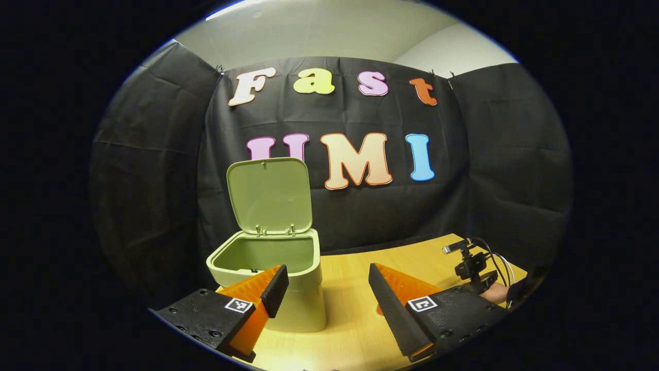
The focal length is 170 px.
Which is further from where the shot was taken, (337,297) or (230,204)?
(230,204)

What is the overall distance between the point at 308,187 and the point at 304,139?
0.453 meters

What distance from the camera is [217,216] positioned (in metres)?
0.718

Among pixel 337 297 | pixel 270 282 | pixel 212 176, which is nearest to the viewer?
pixel 270 282

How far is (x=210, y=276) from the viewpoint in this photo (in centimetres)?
61.3

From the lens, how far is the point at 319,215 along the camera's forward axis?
0.748 metres

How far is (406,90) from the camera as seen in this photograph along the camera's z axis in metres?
0.735

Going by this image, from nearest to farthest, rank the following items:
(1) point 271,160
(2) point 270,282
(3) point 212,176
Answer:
1. (2) point 270,282
2. (1) point 271,160
3. (3) point 212,176

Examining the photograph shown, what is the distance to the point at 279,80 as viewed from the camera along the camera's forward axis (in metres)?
0.698

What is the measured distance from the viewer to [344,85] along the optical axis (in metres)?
0.734

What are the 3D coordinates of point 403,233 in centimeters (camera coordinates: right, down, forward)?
(40.7, 28.6, 79.9)

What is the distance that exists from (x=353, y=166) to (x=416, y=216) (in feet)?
1.515

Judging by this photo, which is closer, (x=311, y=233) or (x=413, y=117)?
(x=311, y=233)

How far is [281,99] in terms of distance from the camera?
70.0 cm

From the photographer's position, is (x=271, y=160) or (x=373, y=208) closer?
(x=271, y=160)

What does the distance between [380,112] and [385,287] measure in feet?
2.876

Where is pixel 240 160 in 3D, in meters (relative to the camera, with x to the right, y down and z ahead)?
(-0.429, -0.147, 0.697)

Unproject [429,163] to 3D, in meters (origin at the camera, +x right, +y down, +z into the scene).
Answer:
(0.532, -0.146, 0.744)

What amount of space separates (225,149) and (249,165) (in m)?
0.551

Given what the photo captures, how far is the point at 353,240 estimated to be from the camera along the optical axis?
783mm

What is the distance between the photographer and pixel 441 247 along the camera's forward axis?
0.572 m

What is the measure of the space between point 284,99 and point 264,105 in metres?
0.106

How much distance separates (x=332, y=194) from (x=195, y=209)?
0.730m
